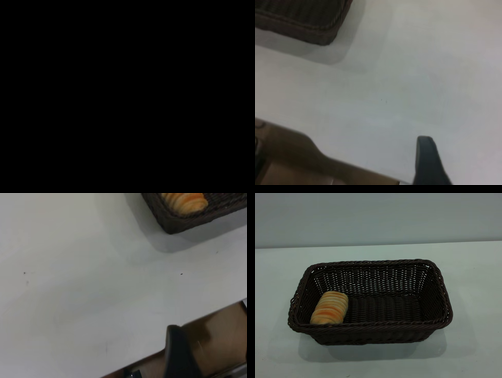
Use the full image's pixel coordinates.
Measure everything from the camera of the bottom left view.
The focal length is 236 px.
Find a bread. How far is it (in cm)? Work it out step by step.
Position in the image: (185, 200)
Opposite edges: (165, 205), (207, 205)
Apparent size = 207 - 165 = 42 px
Physical size: about 7.1 cm
Distance from the camera = focal length * physical size / apparent size = 236 * 7.1 / 42 = 39.9 cm
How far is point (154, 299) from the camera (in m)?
0.433
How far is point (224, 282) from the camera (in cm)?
44.6
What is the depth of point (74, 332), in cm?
41.2
